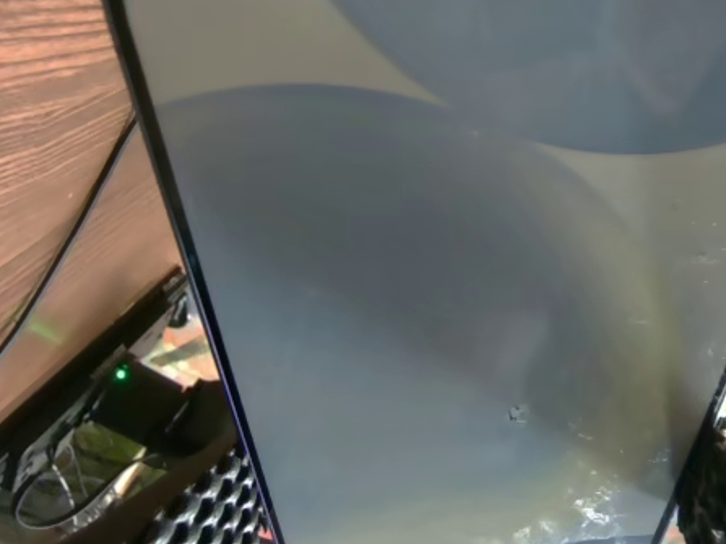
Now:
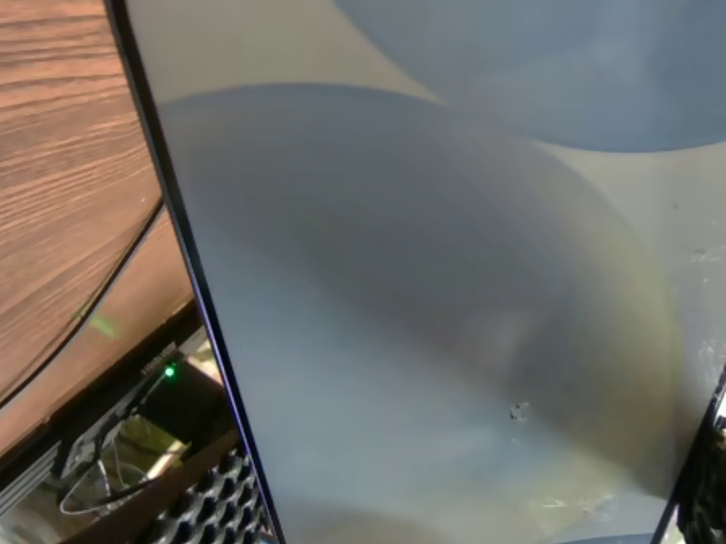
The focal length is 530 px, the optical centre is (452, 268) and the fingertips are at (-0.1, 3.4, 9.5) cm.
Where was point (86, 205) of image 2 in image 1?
[5, 203]
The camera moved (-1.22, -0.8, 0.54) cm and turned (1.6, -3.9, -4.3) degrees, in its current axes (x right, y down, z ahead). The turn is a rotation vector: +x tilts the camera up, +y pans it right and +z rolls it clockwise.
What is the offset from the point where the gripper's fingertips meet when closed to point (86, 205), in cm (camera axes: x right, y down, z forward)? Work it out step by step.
Same point in image 1: (5, 203)
Lens distortion: small, but the point shifts too little to triangulate reliably
Estimated depth ≈ 26.3 cm
Right of the camera ≈ -18.4 cm
Down from the camera ≈ -3.2 cm
Offset = (right, down, depth) − fingertips = (-18.4, -3.2, 26.3) − (-0.1, 3.4, 9.5) = (-18.3, -6.6, 16.8) cm
If I closed now, would that point be between the fingertips? no
